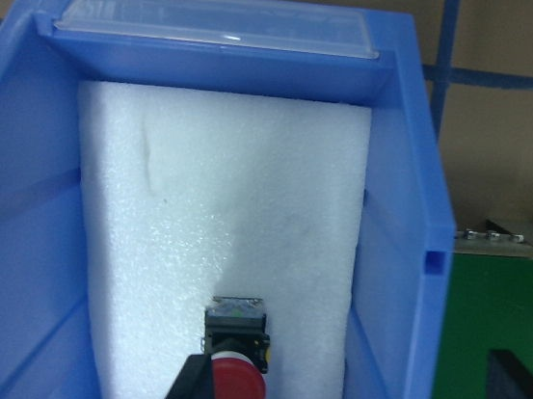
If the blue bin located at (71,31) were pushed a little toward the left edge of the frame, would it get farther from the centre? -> yes
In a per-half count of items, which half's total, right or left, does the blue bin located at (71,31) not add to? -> right
